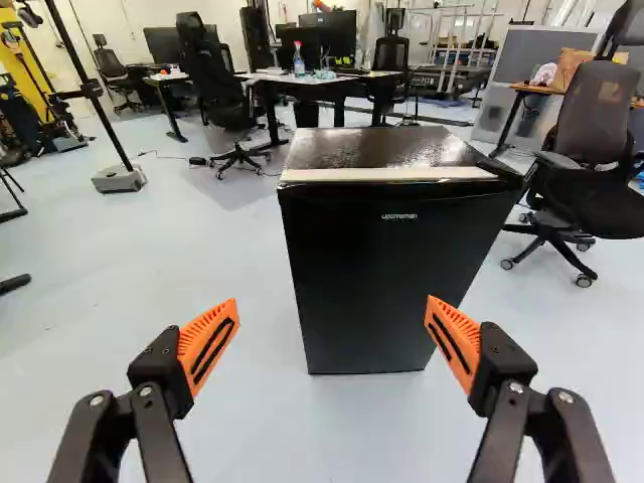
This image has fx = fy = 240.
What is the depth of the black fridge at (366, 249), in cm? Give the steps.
Real size ≈ 46.0 cm
Endpoints: (288, 252), (491, 246)
Apparent size = sqrt((491 - 288)^2 + (252 - 246)^2) = 203 px
Depth = focal length * real size / apparent size = 240 * 46.0 / 203 = 54.4 cm
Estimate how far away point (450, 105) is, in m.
4.98
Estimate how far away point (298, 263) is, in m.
0.56
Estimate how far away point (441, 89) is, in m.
4.95
